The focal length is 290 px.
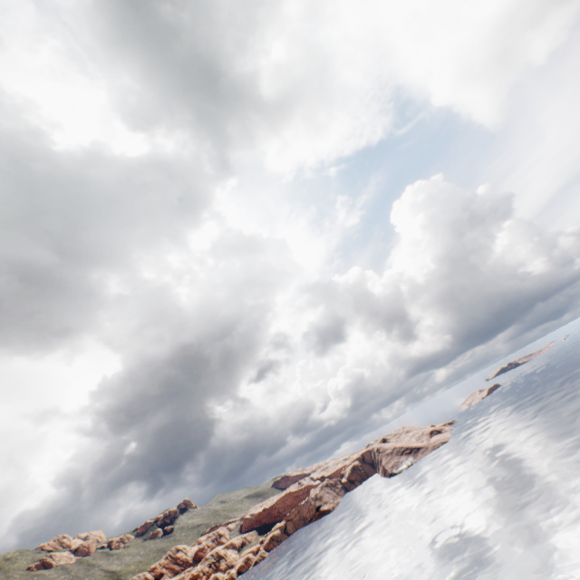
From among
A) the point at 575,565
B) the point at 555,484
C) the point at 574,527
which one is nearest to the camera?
the point at 575,565

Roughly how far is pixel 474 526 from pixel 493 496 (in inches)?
367

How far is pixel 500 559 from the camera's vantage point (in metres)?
36.9

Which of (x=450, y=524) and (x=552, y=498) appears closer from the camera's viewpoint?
(x=552, y=498)

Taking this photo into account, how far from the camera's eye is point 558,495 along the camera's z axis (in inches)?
1686

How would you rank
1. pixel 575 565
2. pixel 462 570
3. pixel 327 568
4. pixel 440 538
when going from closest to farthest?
1. pixel 575 565
2. pixel 462 570
3. pixel 440 538
4. pixel 327 568

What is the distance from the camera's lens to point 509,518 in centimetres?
4394

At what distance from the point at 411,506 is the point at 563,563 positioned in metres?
46.3

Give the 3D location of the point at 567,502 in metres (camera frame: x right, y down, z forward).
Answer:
(38.46, 29.43, 40.16)

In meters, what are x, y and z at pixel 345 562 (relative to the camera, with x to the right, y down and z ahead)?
(11.84, 57.87, 61.62)

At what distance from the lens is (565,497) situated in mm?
41281

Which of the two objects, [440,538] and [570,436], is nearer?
[440,538]

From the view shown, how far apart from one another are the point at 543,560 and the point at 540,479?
71.6 ft

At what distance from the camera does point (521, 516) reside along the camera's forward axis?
43.0 m

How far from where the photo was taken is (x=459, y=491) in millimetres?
63344

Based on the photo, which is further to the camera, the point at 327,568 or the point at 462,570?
the point at 327,568

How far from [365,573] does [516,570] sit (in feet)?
96.2

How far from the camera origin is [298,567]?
74.1m

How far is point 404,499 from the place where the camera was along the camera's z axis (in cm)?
7831

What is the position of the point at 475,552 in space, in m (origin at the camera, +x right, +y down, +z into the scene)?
(26.24, 37.15, 41.06)

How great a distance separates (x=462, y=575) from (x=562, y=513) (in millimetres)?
15667

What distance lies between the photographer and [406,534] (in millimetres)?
58344

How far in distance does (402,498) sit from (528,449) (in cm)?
3475
